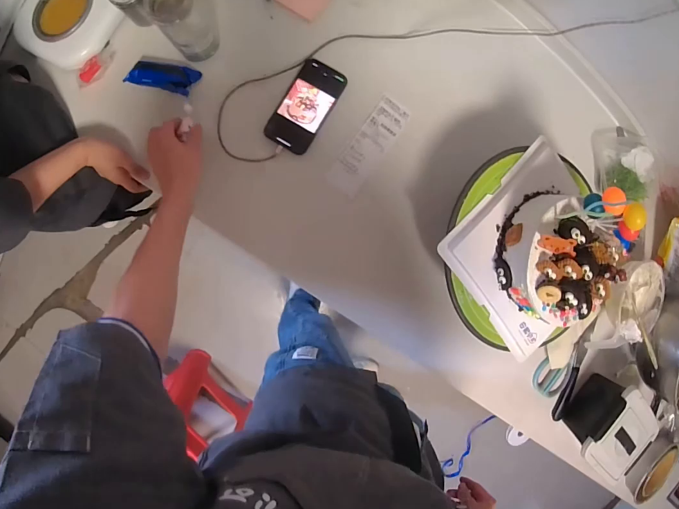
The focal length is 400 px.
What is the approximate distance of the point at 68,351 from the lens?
24.3cm

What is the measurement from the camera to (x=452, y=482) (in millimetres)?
1681

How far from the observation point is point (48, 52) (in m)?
0.486

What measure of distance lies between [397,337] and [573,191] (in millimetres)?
371

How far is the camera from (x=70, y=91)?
20.71 inches

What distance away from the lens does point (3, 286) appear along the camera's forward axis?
49.95 inches

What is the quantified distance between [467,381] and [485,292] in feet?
0.843

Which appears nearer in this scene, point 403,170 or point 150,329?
point 150,329

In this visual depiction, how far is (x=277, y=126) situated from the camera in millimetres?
576

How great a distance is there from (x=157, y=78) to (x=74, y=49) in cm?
18.8

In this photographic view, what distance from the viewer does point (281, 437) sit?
1.188ft

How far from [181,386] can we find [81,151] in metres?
0.920

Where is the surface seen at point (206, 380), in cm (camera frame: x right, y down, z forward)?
(-45.9, 45.0, 129.5)

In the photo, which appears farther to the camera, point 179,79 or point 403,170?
point 403,170

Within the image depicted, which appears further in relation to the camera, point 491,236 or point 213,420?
point 213,420

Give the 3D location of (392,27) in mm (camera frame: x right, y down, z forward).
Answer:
(105, -373, 580)

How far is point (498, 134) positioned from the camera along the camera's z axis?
2.045ft

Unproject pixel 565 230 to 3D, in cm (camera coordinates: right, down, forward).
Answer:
(27.7, -2.8, 42.2)

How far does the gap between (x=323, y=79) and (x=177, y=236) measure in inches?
13.09

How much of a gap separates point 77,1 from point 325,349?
75.0cm

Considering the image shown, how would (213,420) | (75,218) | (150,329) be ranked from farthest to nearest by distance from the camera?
(213,420) > (75,218) > (150,329)

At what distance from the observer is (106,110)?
55.5 centimetres

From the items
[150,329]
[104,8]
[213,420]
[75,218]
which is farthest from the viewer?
[213,420]
